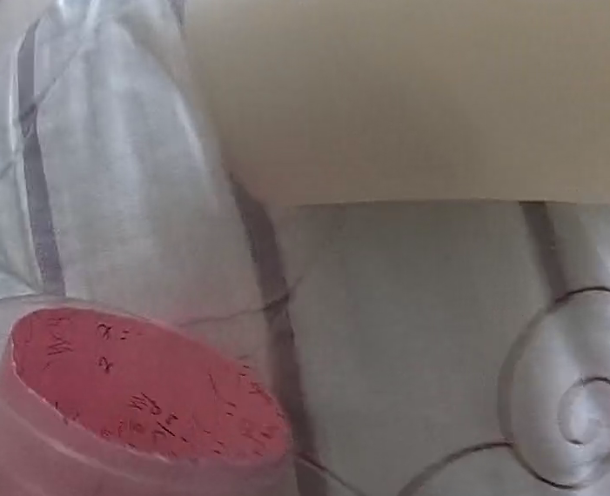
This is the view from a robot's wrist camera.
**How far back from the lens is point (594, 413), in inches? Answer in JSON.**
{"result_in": 4.2}

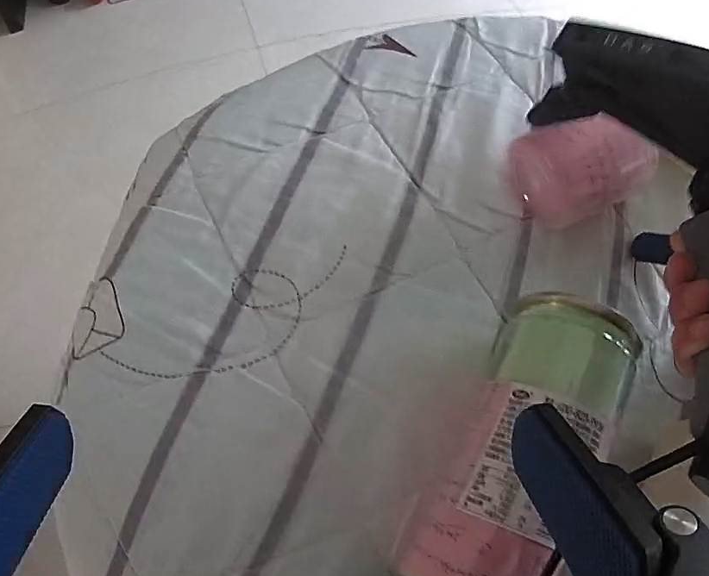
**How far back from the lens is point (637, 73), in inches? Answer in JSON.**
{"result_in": 6.4}

